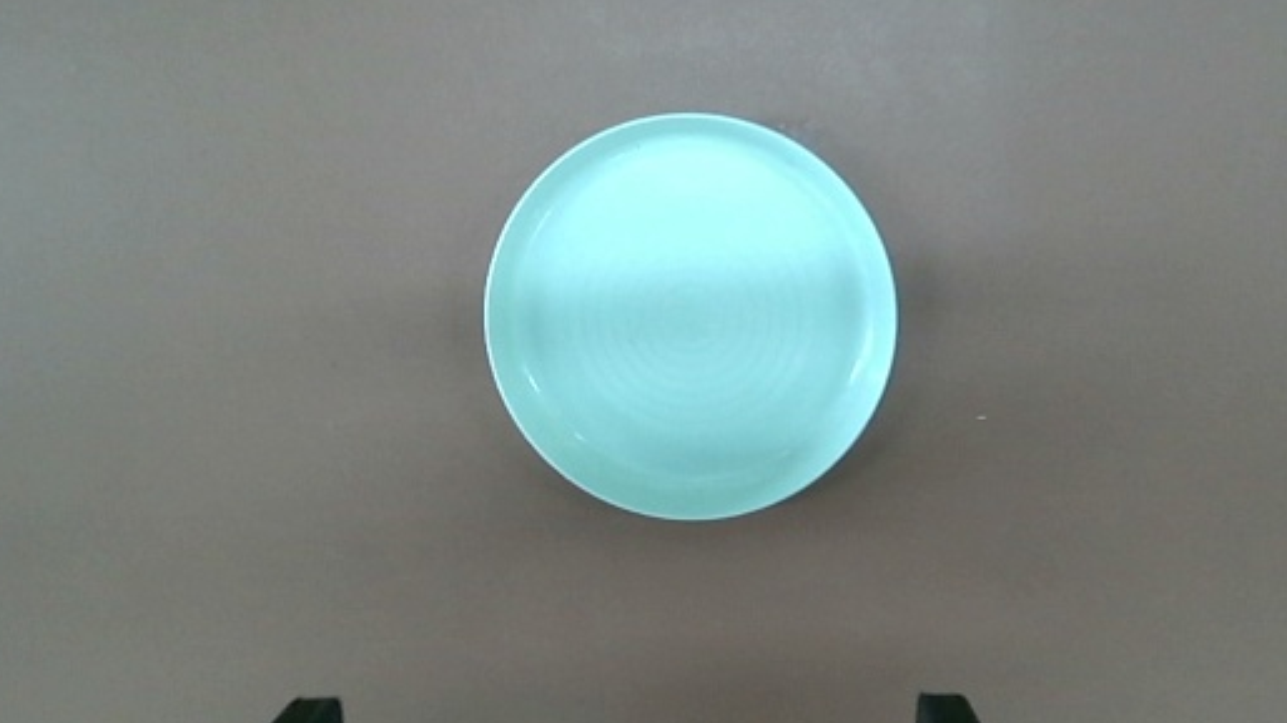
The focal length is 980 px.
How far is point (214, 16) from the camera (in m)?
0.430
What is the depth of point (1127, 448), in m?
0.453
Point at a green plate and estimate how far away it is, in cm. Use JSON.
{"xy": [693, 299], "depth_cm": 44.5}
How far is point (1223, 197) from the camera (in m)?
0.427
